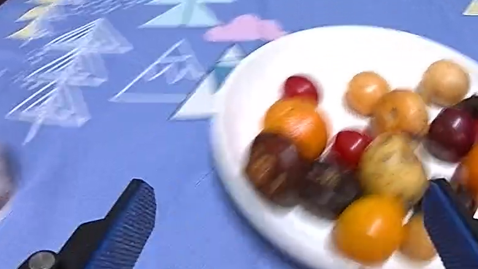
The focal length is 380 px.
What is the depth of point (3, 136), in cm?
25.4
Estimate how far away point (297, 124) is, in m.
0.234
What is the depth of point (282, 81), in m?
0.314
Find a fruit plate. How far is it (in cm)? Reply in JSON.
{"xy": [329, 55], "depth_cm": 34.0}
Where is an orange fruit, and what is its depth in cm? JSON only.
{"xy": [295, 119], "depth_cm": 23.5}
